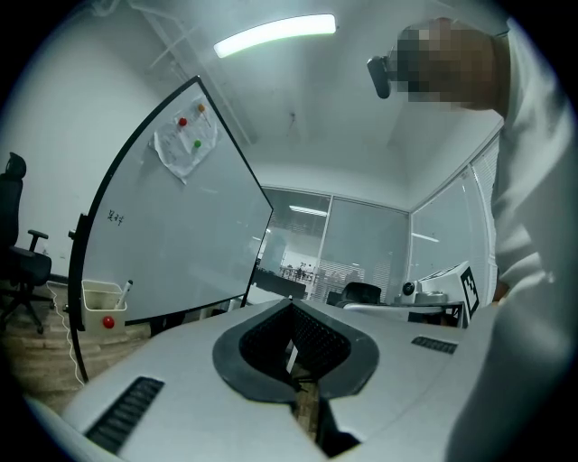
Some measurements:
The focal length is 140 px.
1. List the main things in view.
Whiteboard, office chairs, ceiling light, glass partition, person, pale container, magnets
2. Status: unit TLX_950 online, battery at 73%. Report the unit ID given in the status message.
The unit ID is TLX_950.
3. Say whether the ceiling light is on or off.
The ceiling light is on.
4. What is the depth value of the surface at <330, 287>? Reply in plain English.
Depth: 1.72 m.
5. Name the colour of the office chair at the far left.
The office chair at the far left is black.
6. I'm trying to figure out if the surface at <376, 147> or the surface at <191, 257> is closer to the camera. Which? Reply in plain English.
That's the surface at <191, 257>.
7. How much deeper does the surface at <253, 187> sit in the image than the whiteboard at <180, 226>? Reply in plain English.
The surface at <253, 187> is 0.47 m farther back.
